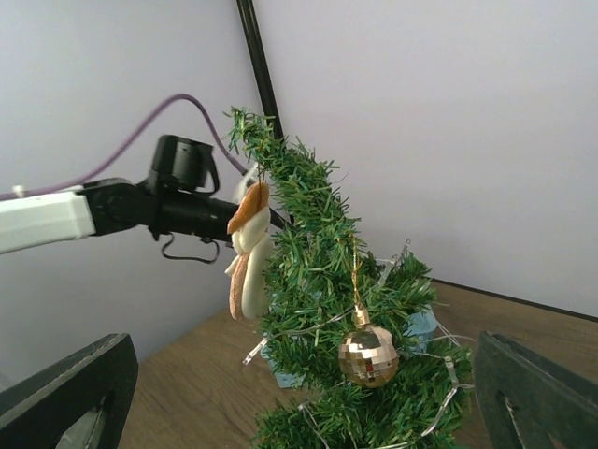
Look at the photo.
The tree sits 16.9 cm from the gripper's fingertips.
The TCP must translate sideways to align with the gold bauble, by 3.9 cm to the right.
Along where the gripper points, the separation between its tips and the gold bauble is 8.7 cm.
